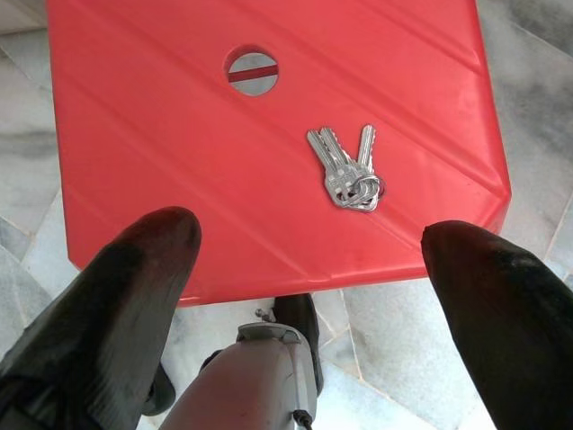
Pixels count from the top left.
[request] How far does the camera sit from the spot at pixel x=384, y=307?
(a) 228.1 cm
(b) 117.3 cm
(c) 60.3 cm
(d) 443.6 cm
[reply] (c) 60.3 cm
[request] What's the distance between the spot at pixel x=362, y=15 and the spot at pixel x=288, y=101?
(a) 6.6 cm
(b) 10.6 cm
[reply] (a) 6.6 cm
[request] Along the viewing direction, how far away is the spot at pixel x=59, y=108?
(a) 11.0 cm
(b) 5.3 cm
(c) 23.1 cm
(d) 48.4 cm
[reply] (c) 23.1 cm
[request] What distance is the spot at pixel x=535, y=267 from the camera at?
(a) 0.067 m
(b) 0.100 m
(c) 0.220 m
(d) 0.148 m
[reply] (a) 0.067 m
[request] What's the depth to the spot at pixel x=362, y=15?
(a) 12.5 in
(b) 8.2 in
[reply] (b) 8.2 in
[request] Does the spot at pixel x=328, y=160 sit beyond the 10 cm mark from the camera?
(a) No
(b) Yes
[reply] (b) Yes
